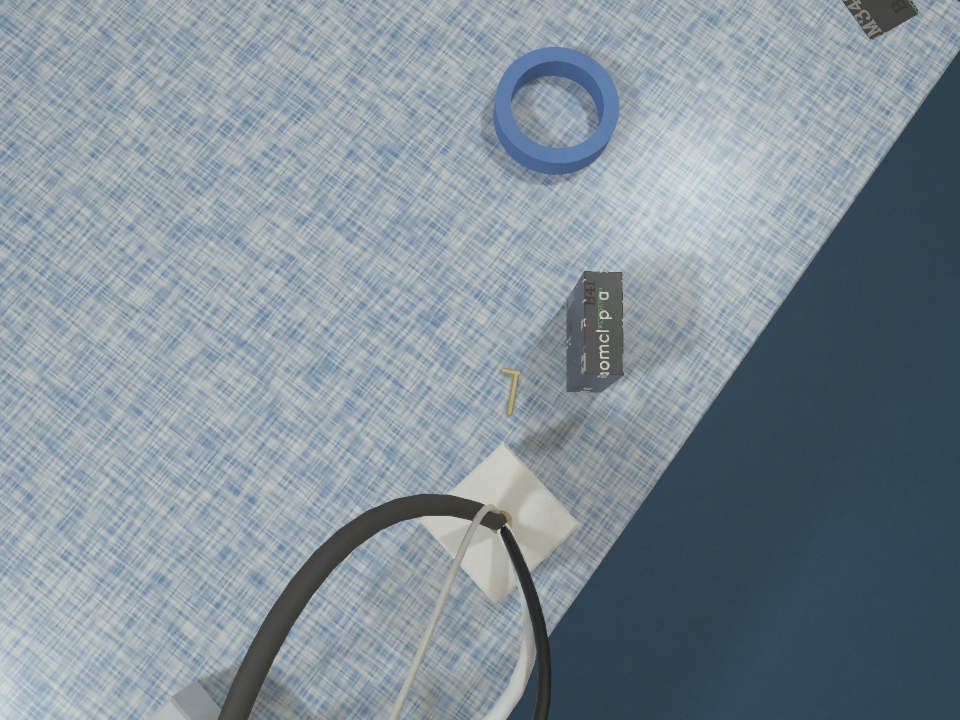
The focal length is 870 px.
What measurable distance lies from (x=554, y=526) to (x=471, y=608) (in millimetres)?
123

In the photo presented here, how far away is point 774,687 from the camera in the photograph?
125.7 centimetres

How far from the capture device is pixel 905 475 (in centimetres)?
132.3

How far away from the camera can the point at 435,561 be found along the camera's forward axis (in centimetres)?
65.5

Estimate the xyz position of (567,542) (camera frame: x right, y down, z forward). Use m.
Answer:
(0.067, 0.140, 0.663)

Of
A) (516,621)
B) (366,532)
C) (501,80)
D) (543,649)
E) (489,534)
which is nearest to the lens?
(366,532)

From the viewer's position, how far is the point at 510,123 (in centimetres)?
69.7

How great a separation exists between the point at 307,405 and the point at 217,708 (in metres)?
0.228

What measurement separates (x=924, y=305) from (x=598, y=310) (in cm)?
98.8

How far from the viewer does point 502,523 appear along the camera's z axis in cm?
56.1

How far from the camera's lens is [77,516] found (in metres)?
0.648

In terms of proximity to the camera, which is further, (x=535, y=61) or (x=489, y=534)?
(x=535, y=61)

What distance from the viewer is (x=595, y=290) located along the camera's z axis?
0.611 m

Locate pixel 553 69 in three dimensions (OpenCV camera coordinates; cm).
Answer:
(6.1, -24.2, 72.1)

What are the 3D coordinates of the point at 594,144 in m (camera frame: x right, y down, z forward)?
(0.092, -0.174, 0.697)

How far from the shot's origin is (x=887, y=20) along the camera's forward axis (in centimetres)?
75.6

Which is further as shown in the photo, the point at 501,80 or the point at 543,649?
the point at 501,80

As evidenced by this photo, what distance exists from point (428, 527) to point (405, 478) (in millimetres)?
101

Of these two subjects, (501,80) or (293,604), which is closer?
(293,604)

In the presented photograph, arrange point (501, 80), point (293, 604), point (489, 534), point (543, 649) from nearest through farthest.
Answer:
1. point (293, 604)
2. point (543, 649)
3. point (489, 534)
4. point (501, 80)

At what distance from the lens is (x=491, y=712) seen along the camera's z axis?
470 mm

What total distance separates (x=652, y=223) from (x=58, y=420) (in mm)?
493

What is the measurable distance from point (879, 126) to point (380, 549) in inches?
21.47
